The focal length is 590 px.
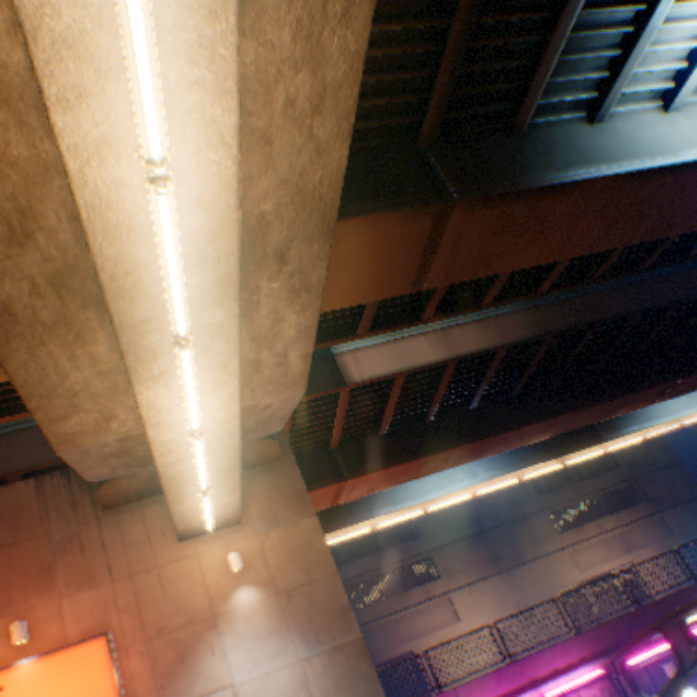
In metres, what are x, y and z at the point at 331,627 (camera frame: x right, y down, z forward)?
(-0.38, 6.34, 12.70)

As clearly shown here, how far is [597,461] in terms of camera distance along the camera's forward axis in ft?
153

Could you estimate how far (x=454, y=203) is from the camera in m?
9.77

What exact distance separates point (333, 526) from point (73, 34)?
69.1 feet

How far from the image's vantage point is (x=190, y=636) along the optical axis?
39.8ft

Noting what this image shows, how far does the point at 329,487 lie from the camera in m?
18.6

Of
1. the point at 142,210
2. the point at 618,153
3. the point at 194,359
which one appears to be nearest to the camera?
the point at 142,210

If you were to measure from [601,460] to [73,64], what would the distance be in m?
49.0

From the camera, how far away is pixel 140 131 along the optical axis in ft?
16.7

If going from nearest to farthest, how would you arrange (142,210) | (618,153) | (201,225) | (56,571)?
1. (142,210)
2. (201,225)
3. (618,153)
4. (56,571)

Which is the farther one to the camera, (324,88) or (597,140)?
(597,140)

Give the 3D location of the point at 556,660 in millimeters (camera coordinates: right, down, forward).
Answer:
(6307, 9501, 17041)

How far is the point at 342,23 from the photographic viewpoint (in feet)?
19.1

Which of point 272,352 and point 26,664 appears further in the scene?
point 26,664

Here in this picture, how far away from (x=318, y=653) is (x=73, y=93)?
38.1ft

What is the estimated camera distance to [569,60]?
10.4m

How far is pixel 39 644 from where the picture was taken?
38.0 ft

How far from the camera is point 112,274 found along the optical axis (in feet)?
20.3

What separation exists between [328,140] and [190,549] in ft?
33.1

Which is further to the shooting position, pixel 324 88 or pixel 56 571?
pixel 56 571

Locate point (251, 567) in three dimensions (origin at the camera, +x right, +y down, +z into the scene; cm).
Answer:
(-226, 515, 1322)

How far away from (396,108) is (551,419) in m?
14.5

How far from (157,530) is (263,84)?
1069 centimetres
